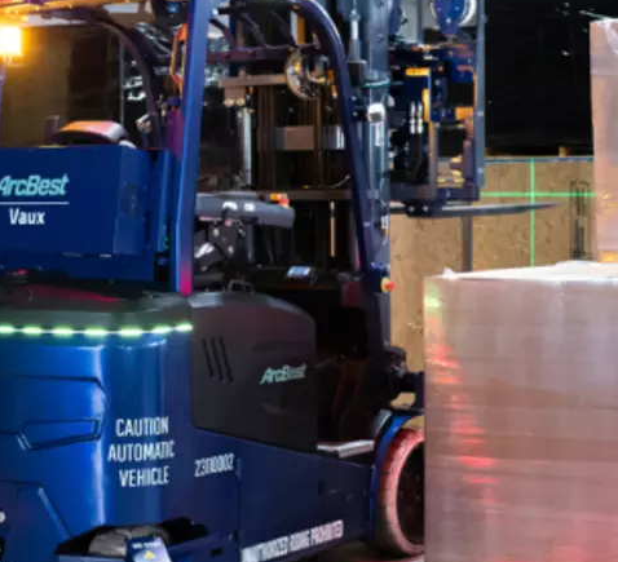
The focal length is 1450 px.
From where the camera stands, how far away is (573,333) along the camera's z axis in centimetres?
528

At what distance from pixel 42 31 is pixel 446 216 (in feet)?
15.2

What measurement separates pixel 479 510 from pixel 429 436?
0.35 metres

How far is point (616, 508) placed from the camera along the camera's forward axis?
5.19 meters

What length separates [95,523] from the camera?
497cm

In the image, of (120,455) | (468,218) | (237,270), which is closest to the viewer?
(120,455)

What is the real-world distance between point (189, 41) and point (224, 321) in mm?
1028

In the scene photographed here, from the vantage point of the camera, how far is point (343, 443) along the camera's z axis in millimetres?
6300

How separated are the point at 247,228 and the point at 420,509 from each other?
1578 millimetres

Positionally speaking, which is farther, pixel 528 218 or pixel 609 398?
pixel 528 218

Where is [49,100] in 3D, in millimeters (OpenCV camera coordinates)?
(-1850, -1292, 10308)

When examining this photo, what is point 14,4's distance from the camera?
18.9ft

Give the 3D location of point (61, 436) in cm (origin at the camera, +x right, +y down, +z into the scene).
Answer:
(-86, 54, 502)

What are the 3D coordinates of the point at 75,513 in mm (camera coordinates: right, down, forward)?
(-806, 804, 4984)

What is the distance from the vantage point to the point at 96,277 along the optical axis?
528 cm

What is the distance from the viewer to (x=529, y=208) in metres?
6.80

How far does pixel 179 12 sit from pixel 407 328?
3.78 metres

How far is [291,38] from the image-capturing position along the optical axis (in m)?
6.37

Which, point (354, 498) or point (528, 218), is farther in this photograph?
point (528, 218)

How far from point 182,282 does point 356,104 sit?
1386 millimetres

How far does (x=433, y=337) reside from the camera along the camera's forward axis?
5.61 metres

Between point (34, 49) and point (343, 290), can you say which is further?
point (34, 49)

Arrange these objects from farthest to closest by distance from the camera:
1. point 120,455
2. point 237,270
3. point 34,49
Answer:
point 34,49 → point 237,270 → point 120,455
